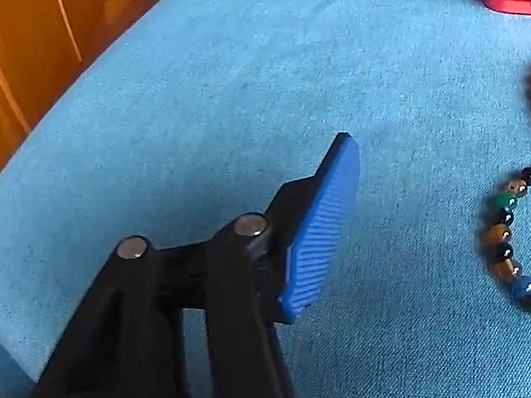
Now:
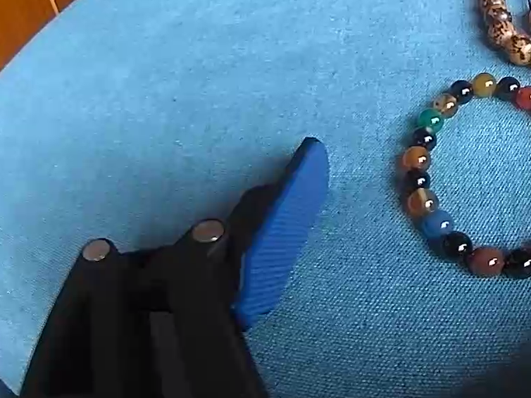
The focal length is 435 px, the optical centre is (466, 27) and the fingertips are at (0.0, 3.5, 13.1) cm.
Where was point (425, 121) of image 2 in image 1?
[504, 202]
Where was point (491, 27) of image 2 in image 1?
out of view
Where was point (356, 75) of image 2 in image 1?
[434, 155]
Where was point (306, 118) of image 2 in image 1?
[393, 193]
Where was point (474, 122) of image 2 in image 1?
out of view
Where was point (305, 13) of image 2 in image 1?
[374, 88]
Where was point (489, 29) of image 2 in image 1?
out of view
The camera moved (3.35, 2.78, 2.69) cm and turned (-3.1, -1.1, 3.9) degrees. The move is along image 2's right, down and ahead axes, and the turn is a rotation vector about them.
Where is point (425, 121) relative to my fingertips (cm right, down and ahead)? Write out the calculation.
Same point in image 1: (504, 202)
Lens distortion: noticeable, but triangulation still works here
Corrected for the turn = (504, 202) rotated by (3.1, 1.1, -3.9) degrees = (522, 172)
Disparity in x = 522 - 425 = 97 px
Pixels from centre = 522 - 466 = 56 px
Depth = (focal length * move right - pixels from centre * move ahead) / disparity = (435 * 3.35 - 56 * 2.69) / 97 = (1457.25 - 150.64) / 97 = 1306.61 / 97 = 13.5 cm
Right of the camera = (x - centre x) * depth / focal length = (425 - 466) * 13.5 / 435 = -1.3 cm
Down from the camera = (y - centre y) * depth / focal length = (121 - 27) * 13.5 / 435 = 2.9 cm
From the fingertips = (right, down, depth) - fingertips = (-1.3, 2.9, 13.5) - (0.0, 3.5, 13.1) = (-1.3, -0.6, 0.4) cm
Would the fingertips close on that exact spot? maybe
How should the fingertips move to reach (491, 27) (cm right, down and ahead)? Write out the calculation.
Same point in image 1: out of view, so can't triangulate
Depth by eye ~ 16.6 cm
Right of the camera = (x - centre x) * depth / focal length = (491 - 466) * 16.6 / 435 = 1.0 cm
Down from the camera = (y - centre y) * depth / focal length = (27 - 27) * 16.6 / 435 = 0.0 cm
From the fingertips = (right, down, depth) - fingertips = (1.0, 0.0, 16.6) - (0.0, 3.5, 13.1) = (1.0, -3.5, 3.5) cm
Would the fingertips close on that exact spot? no
